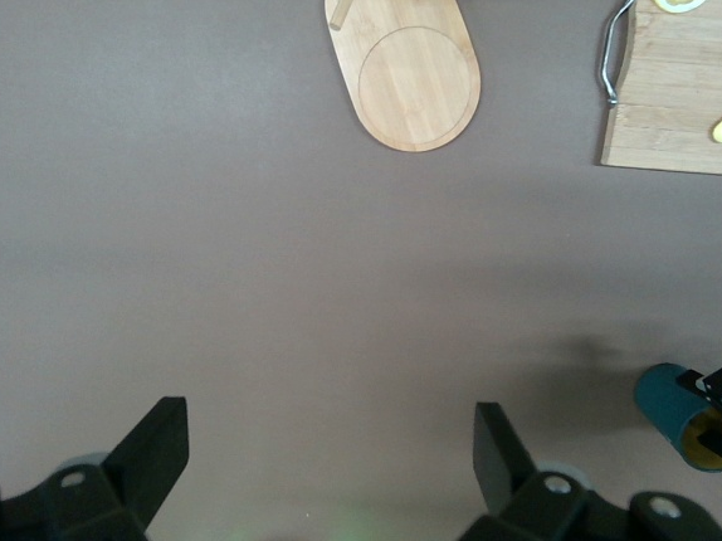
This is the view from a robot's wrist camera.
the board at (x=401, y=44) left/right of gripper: right
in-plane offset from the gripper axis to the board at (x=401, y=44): 2.0 in right, 9.4 in up
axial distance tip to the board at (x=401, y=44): 14.4 in
